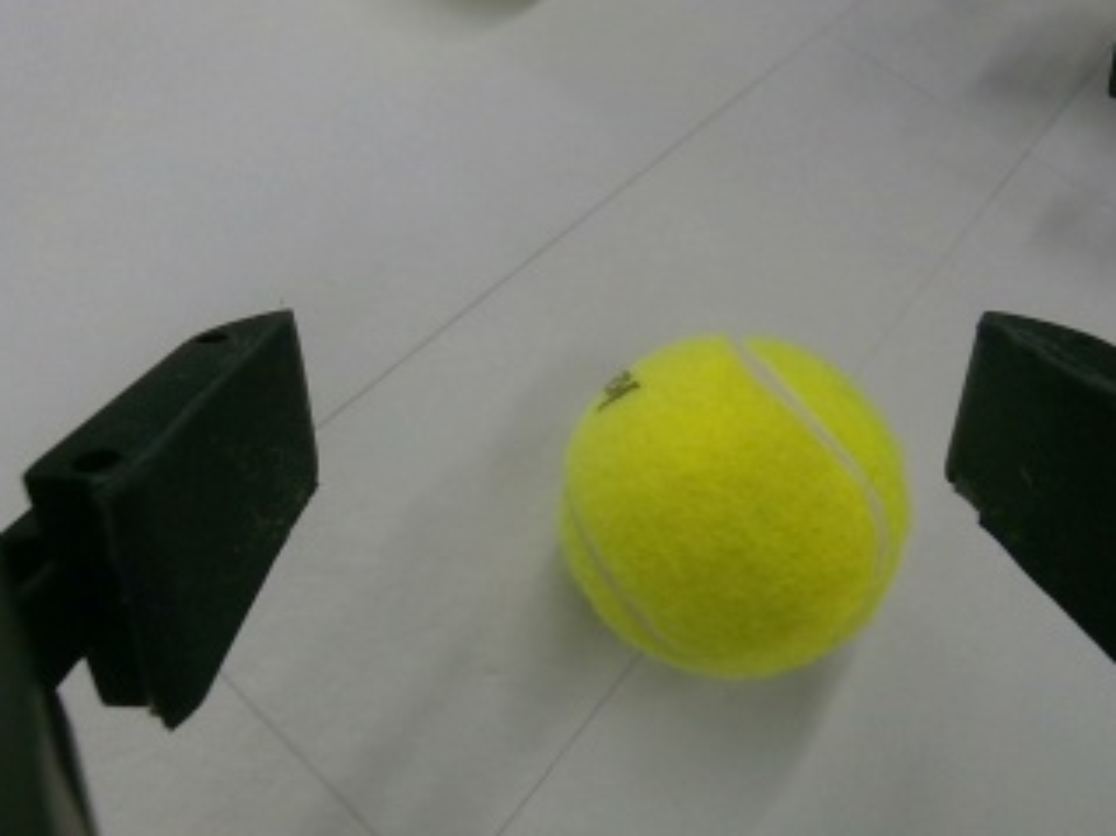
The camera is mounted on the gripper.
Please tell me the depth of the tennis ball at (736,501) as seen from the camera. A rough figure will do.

12 cm

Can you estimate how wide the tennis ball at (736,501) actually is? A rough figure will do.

6 cm

